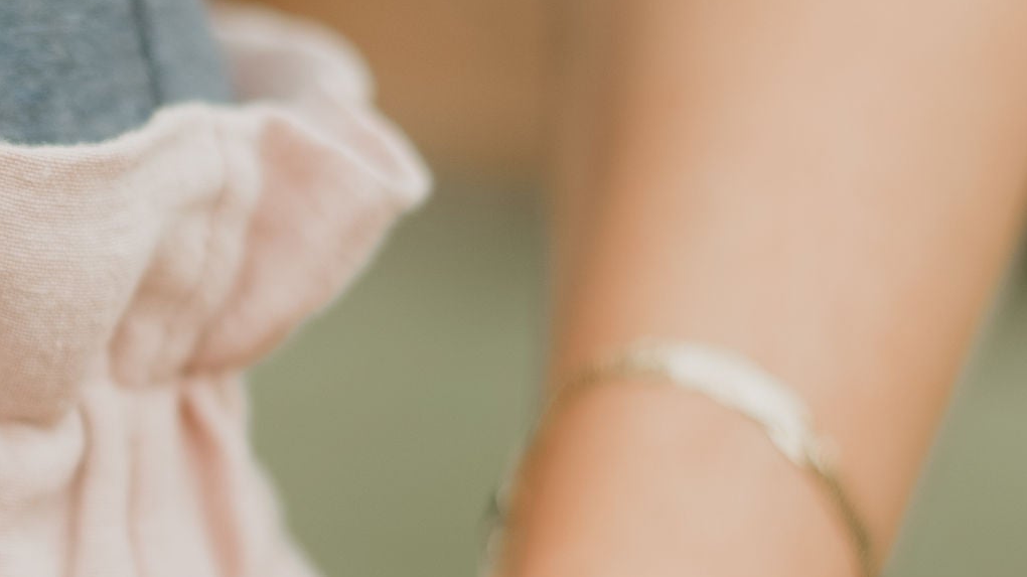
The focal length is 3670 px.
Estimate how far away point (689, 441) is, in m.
0.49
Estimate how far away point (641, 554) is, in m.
0.48
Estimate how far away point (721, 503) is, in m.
0.49
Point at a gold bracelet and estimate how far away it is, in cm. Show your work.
Position in the image: (719, 393)
Edge pixels: (531, 429), (839, 458)
Apparent size = sqrt((839 - 531)**2 + (458 - 429)**2) = 309 px
True size ~ 4.2 cm
Distance from the camera = focal length * true size / apparent size = 3670 * 4.2 / 309 = 49.9 cm
